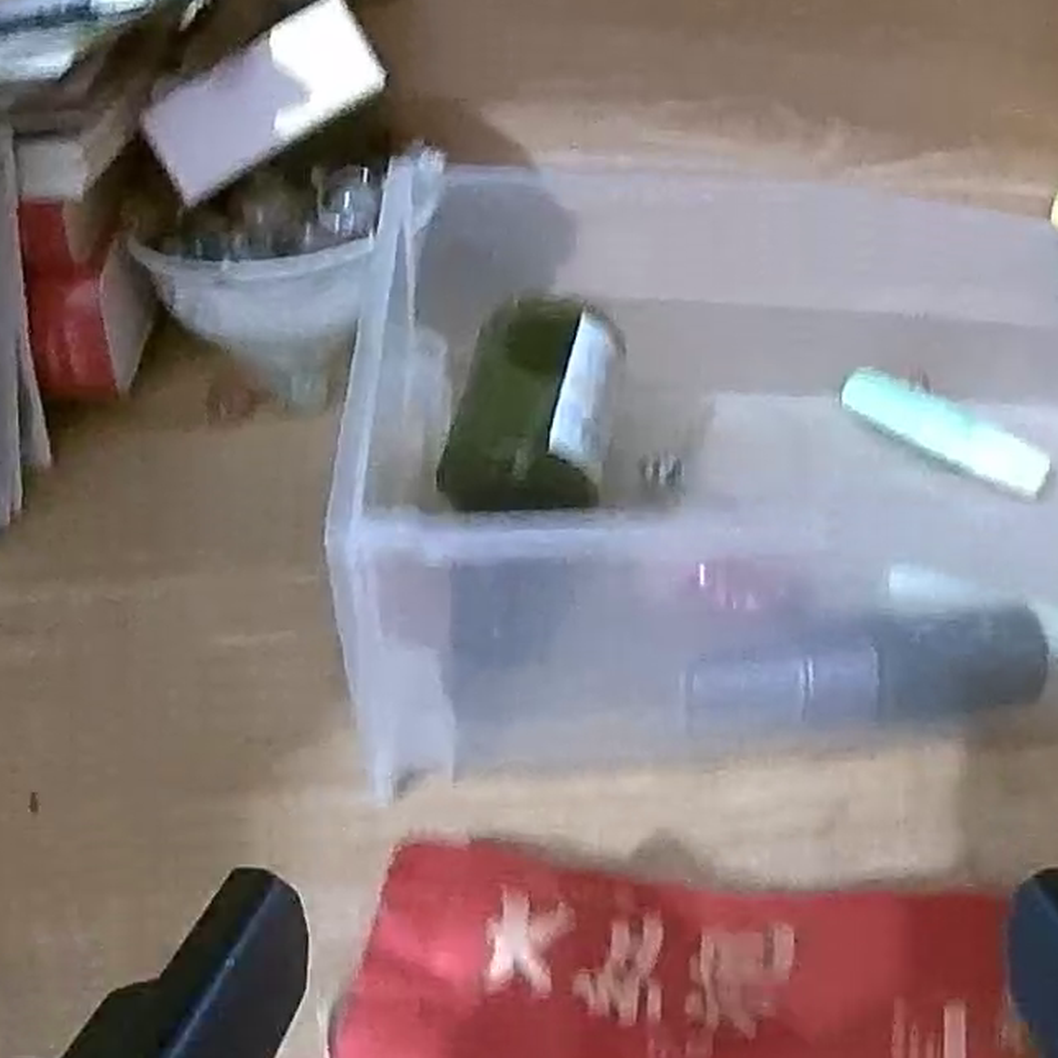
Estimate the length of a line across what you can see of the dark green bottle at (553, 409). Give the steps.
True span ≈ 3.7 cm
Edges: (459, 398), (607, 416)
Span in the image = √((607 − 459)² + (416 − 398)²) = 149 px
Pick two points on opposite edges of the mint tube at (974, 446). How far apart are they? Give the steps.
True span ≈ 7.5 cm
Edges: (842, 384), (1048, 481)
Span in the image = √((1048 − 842)² + (481 − 384)²) = 228 px
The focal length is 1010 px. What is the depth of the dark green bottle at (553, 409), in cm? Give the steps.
Distance from the camera = focal length × true span / span in the image = 1010 × 3.7 / 149 = 25.1 cm
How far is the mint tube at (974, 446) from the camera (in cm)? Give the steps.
Distance from the camera = focal length × true span / span in the image = 1010 × 7.5 / 228 = 33.2 cm
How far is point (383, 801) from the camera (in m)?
0.212
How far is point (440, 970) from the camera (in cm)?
17.2
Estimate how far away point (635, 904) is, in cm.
18.3
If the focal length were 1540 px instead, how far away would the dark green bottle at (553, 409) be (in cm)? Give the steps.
Distance from the camera = focal length × true span / span in the image = 1540 × 3.7 / 149 = 38.2 cm
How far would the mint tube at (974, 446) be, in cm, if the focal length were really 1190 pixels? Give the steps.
Distance from the camera = focal length × true span / span in the image = 1190 × 7.5 / 228 = 39.1 cm
